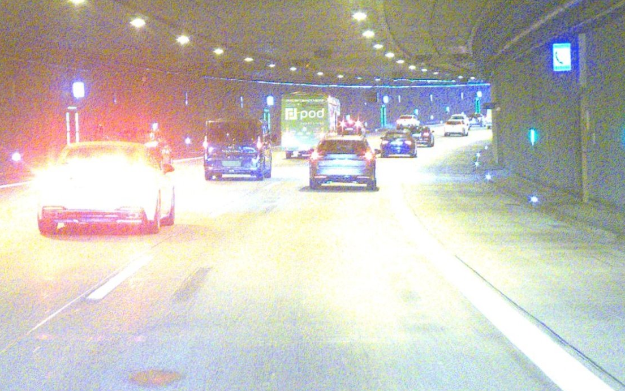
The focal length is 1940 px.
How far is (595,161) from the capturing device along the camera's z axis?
41.1 metres

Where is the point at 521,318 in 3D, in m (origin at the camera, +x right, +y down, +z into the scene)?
(1.74, 1.02, 16.22)

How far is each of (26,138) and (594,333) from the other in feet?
158

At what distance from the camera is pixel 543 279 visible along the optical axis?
20606mm

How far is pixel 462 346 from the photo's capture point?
14072 mm

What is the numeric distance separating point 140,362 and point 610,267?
35.5 ft

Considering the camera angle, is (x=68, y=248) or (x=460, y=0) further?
(x=460, y=0)

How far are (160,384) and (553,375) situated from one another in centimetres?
254

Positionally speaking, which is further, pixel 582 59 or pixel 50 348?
pixel 582 59

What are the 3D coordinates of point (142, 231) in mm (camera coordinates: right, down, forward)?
(-2617, 540, 29770)

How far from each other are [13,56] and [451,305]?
4439 centimetres

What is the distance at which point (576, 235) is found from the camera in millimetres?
29459

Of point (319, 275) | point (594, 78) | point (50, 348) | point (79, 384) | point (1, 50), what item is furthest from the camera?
point (1, 50)

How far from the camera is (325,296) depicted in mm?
18208

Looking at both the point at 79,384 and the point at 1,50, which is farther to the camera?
the point at 1,50

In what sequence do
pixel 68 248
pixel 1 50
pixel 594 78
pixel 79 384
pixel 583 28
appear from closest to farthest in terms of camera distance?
pixel 79 384
pixel 68 248
pixel 594 78
pixel 583 28
pixel 1 50

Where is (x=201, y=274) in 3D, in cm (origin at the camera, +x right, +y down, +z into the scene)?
(-119, 85, 2081)

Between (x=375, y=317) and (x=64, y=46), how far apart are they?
2120 inches

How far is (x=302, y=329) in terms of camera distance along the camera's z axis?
1516cm

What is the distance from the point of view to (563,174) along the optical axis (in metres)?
48.9

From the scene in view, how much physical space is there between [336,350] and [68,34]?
2070 inches

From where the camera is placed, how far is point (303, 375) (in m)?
12.2

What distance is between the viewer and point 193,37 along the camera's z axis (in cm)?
6783
